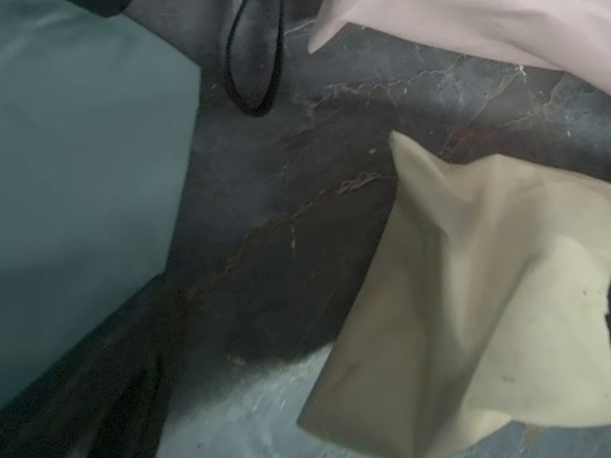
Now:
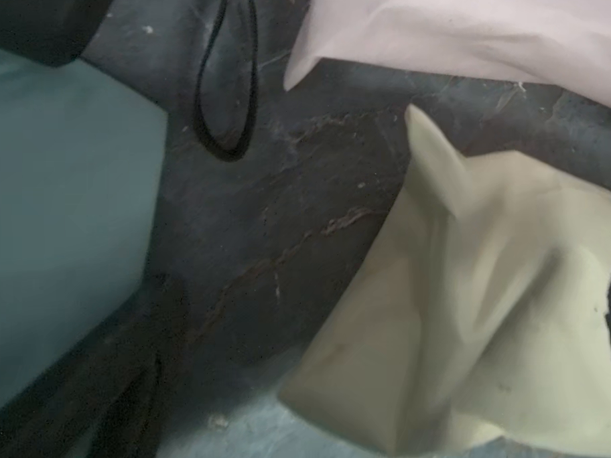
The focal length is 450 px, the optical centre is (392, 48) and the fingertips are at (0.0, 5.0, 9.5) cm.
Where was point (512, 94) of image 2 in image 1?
[513, 77]
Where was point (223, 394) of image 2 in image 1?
[241, 334]
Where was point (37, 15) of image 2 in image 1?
out of view
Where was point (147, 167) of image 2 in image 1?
[181, 121]
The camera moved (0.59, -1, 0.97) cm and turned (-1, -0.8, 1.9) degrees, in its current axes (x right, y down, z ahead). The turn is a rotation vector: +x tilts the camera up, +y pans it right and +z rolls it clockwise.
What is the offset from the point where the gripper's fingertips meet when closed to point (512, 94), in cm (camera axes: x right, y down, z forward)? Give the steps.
Match in image 1: (513, 77)
Lens distortion: small
Corrected for the turn = (513, 77) rotated by (1, 0.8, -1.9) degrees = (520, 65)
Parallax in y = 65 - 94 = -29 px
Pixels from centre = 65 - 48 = 17 px
Depth = (focal length * move down - pixels from centre * move ahead) / parallax = (450 * (-1) - 17 * 0.97) / (-29) = (-450 - 16.49) / (-29) = -466.49 / (-29) = 16.1 cm
Right of the camera = (x - centre x) * depth / focal length = (512 - 392) * 16.1 / 450 = 4.3 cm
Down from the camera = (y - centre y) * depth / focal length = (94 - 48) * 16.1 / 450 = 1.6 cm
From the fingertips = (right, down, depth) - fingertips = (4.3, 1.6, 16.1) - (0.0, 5.0, 9.5) = (4.3, -3.4, 6.6) cm
Between the fingers? no
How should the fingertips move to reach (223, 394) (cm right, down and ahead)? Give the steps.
Match in image 1: (241, 334)
Lens distortion: small
Corrected for the turn = (241, 334) rotated by (1, 0.8, -1.9) degrees = (259, 327)
Parallax in y = 327 - 394 = -67 px
Pixels from centre = 327 - 48 = 279 px
Depth = (focal length * move down - pixels from centre * move ahead) / parallax = (450 * (-1) - 279 * 0.97) / (-67) = (-450 - 270.63) / (-67) = -720.63 / (-67) = 10.8 cm
Right of the camera ≈ -4.1 cm
Down from the camera ≈ 7.8 cm
From the fingertips = (right, down, depth) - fingertips = (-4.1, 7.8, 10.8) - (0.0, 5.0, 9.5) = (-4.1, 2.8, 1.3) cm
Between the fingers? no
